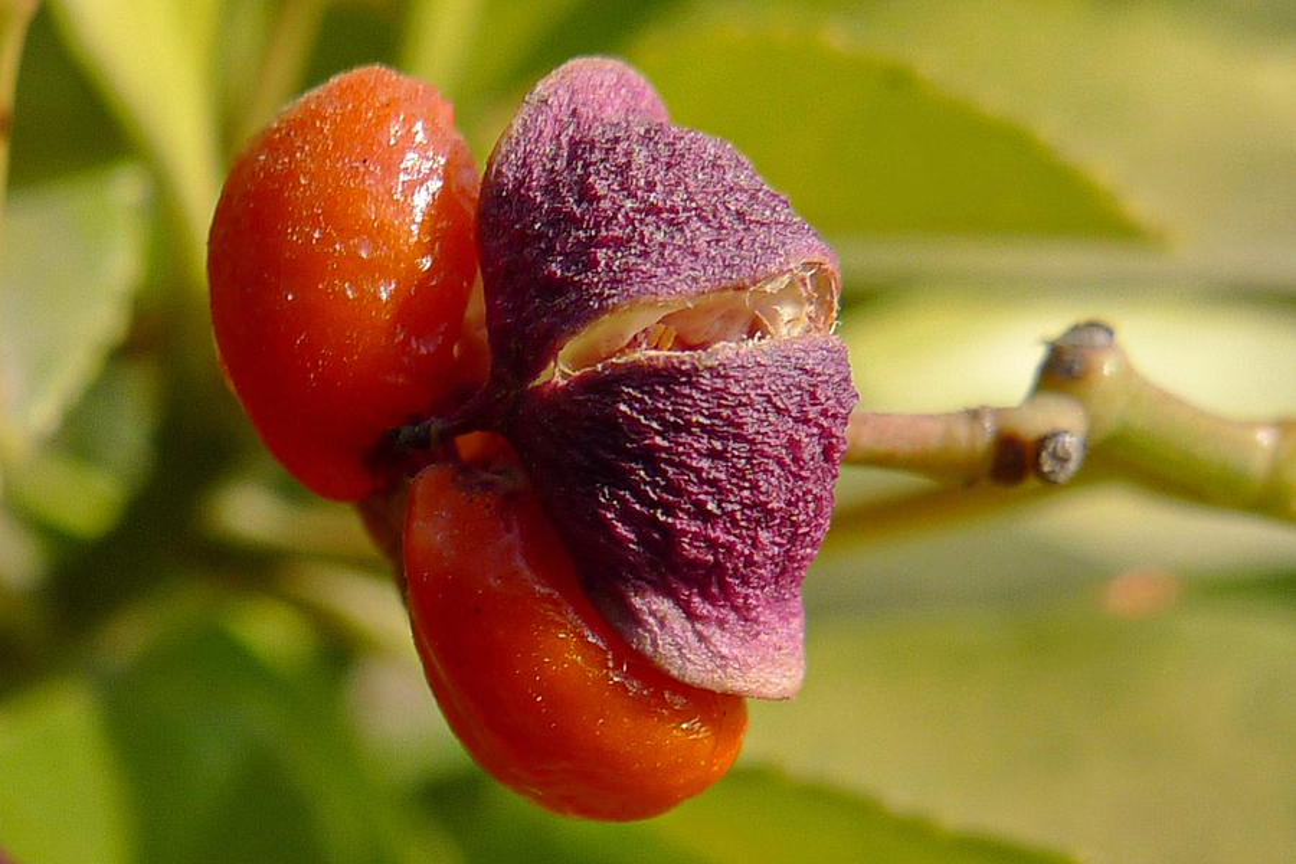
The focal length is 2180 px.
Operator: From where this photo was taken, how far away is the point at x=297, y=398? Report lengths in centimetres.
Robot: 3.6 cm
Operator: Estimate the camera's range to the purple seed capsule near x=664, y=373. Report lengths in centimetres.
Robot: 3.4 cm
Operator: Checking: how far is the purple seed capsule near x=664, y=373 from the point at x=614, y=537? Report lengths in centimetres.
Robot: 0.3 cm
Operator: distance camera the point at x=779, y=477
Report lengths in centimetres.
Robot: 3.5 cm
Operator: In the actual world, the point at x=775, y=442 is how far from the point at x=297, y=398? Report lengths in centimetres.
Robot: 0.8 cm
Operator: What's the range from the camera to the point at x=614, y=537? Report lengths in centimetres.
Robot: 3.5 cm
